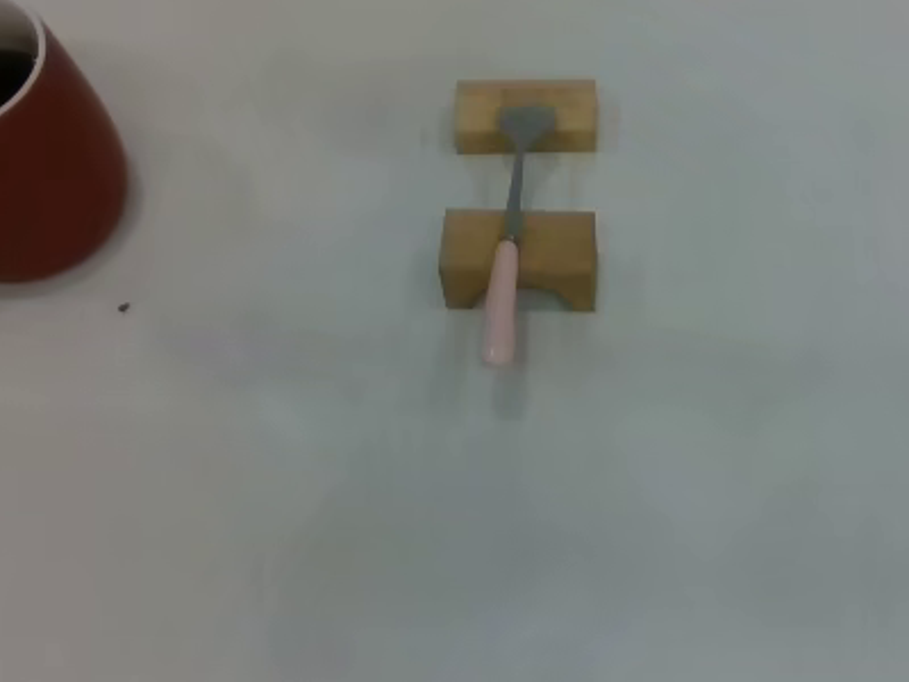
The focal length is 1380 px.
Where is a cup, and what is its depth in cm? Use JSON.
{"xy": [10, 171], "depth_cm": 52.0}
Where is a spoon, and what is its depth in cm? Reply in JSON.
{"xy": [505, 264], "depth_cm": 53.0}
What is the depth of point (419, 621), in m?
0.498
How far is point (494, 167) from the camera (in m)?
0.601
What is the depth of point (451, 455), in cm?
53.2
